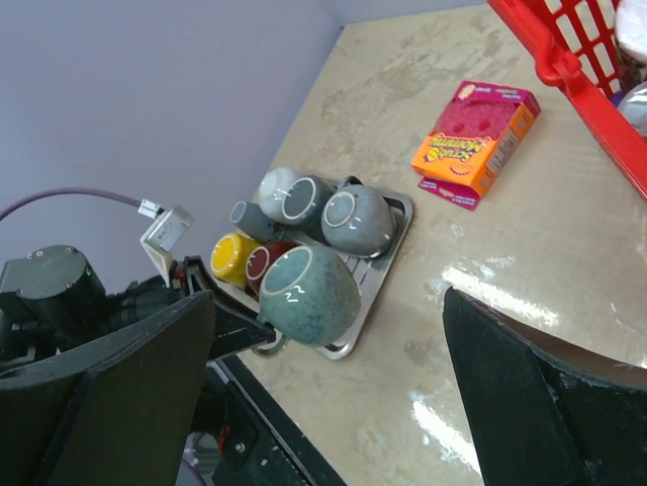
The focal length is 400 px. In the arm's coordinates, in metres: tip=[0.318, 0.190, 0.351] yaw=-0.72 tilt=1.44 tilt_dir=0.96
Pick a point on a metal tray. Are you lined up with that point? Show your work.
Metal tray: at (369, 270)
Where the gripper would land if it went straight down: (562, 403)
Offset right in the picture ≈ -0.206 m
Offset up in the picture ≈ 0.203 m
Picture right, in the arm's axes = (cos(yaw), sin(yaw)) = (cos(-0.72), sin(-0.72)) = (0.752, -0.659)
Picture up, in the arm's axes = (-sin(yaw), cos(yaw)) = (0.659, 0.752)
Move = offset right × picture right + offset up × picture up = -0.206 × (0.752, -0.659) + 0.203 × (0.659, 0.752) = (-0.021, 0.288) m
New position = tip + move = (0.318, 0.190) + (-0.021, 0.288) = (0.297, 0.478) m
Distance to move = √((-0.021)² + 0.288²) = 0.289 m
Lined up (within 0.02 m)? 0.289 ≥ 0.02, so no
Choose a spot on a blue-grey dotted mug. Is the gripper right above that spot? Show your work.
Blue-grey dotted mug: at (308, 296)
Where the gripper would land if it went straight down: (562, 403)
Offset right in the picture ≈ -0.177 m
Offset up in the picture ≈ 0.105 m
Picture right, in the arm's axes = (cos(yaw), sin(yaw)) = (cos(-0.72), sin(-0.72)) = (0.752, -0.659)
Picture up, in the arm's axes = (-sin(yaw), cos(yaw)) = (0.659, 0.752)
Move = offset right × picture right + offset up × picture up = -0.177 × (0.752, -0.659) + 0.105 × (0.659, 0.752) = (-0.064, 0.196) m
New position = tip + move = (0.318, 0.190) + (-0.064, 0.196) = (0.254, 0.386) m
Distance to move = √((-0.064)² + 0.196²) = 0.206 m
Lined up (within 0.02 m)? 0.206 ≥ 0.02, so no
